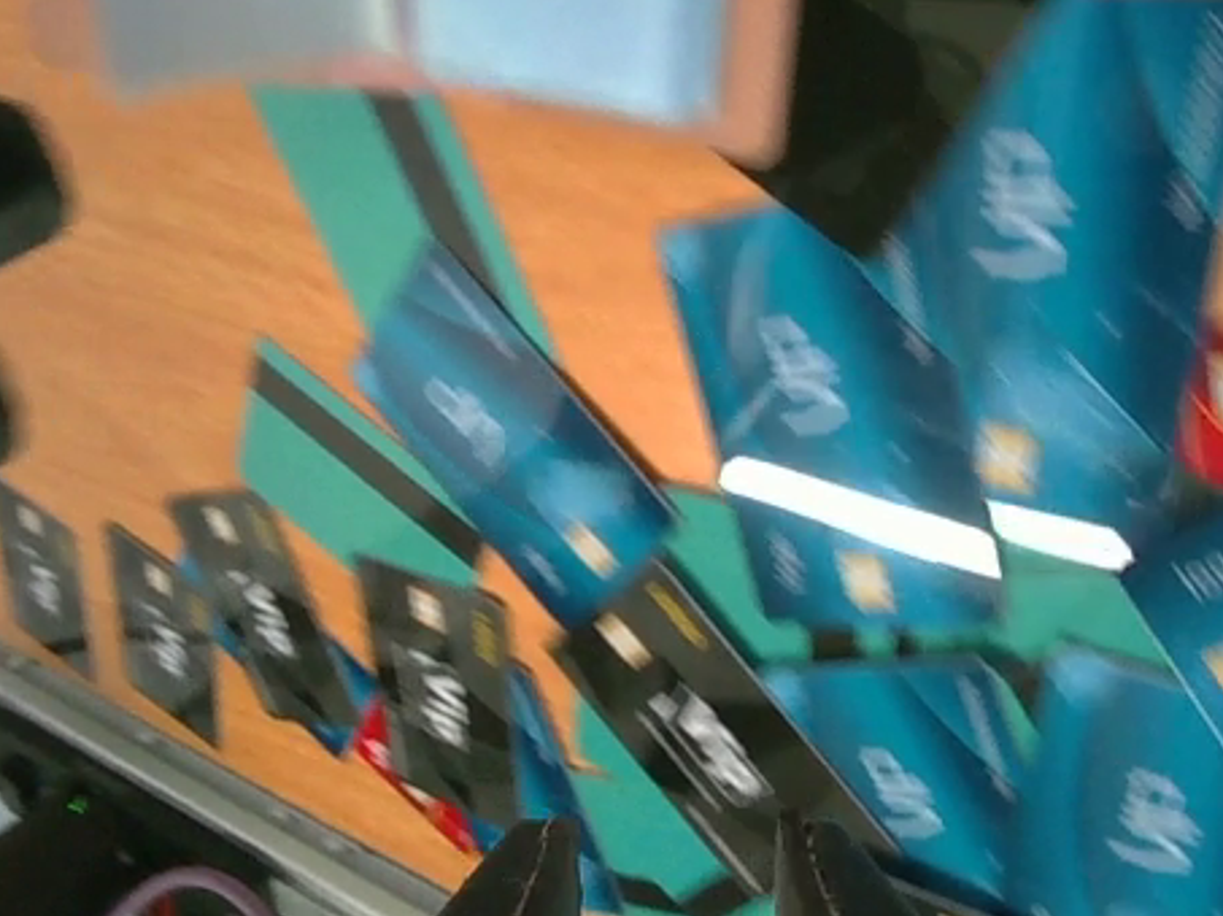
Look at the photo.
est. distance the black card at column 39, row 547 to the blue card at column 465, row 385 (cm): 26.1
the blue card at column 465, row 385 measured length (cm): 8.6
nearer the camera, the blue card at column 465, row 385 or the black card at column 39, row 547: blue card
